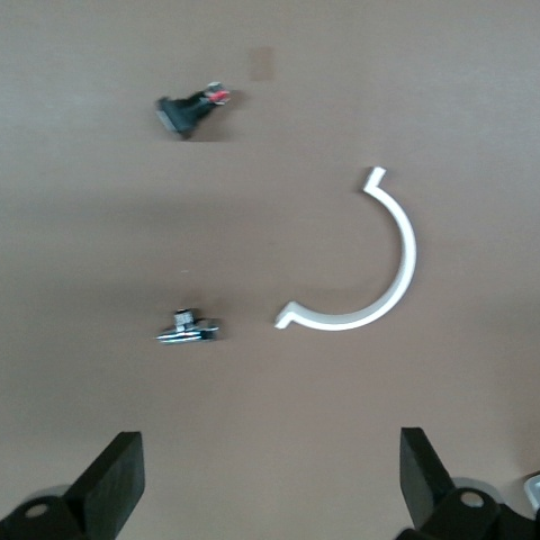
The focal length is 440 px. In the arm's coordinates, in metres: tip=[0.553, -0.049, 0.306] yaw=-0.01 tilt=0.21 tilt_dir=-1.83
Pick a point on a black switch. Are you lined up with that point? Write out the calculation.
Black switch: at (191, 110)
Where the gripper would land: (306, 250)
Offset right in the image ≈ -0.101 m
Offset up in the image ≈ 0.140 m
Image right, in the arm's axes = (cos(yaw), sin(yaw)) = (cos(-0.01), sin(-0.01)) = (1.000, -0.010)
Image up, in the arm's axes = (-sin(yaw), cos(yaw)) = (0.010, 1.000)
Move = offset right × image right + offset up × image up = -0.101 × (1.000, -0.010) + 0.140 × (0.010, 1.000) = (-0.100, 0.141) m
Target = tip + move = (0.553, -0.049) + (-0.100, 0.141) = (0.453, 0.092) m
Length of the move = √((-0.100)² + 0.141²) = 0.173 m
Lined up (within 0.02 m)? 0.173 ≥ 0.02, so no
